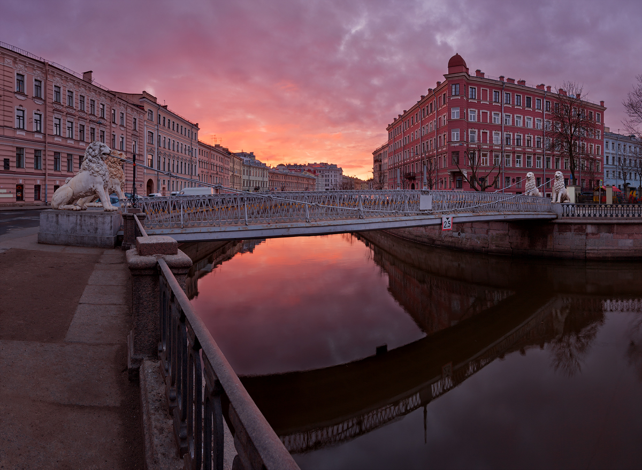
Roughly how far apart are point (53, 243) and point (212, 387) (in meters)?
10.1

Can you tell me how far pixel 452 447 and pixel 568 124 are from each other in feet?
114

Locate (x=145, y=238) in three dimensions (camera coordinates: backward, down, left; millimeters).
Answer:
(-3176, 32, 1482)

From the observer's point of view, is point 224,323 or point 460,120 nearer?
point 224,323

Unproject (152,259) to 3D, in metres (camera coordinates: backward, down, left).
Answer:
(-2.78, 0.18, 1.24)

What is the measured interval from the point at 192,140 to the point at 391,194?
163ft

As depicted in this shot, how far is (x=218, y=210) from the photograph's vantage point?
436 inches

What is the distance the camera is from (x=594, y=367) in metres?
9.80

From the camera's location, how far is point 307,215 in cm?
1195

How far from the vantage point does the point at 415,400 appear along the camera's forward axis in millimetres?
8297

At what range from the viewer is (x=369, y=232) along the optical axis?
44.4m

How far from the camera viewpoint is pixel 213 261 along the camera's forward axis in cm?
2483

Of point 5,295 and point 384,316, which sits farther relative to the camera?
point 384,316

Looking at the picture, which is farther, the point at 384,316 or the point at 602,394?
the point at 384,316

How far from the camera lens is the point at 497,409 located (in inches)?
312

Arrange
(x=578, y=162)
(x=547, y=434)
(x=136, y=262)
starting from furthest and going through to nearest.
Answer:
(x=578, y=162) → (x=547, y=434) → (x=136, y=262)

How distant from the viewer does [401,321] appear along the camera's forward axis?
524 inches

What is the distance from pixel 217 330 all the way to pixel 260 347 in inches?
80.6

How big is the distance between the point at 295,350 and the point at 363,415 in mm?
3342

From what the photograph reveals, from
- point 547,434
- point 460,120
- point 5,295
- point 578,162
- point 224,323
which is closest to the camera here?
point 5,295

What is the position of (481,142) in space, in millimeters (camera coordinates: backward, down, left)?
(-40438, -9969, -17316)

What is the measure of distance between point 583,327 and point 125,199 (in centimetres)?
1690

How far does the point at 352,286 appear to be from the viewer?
18.7 m
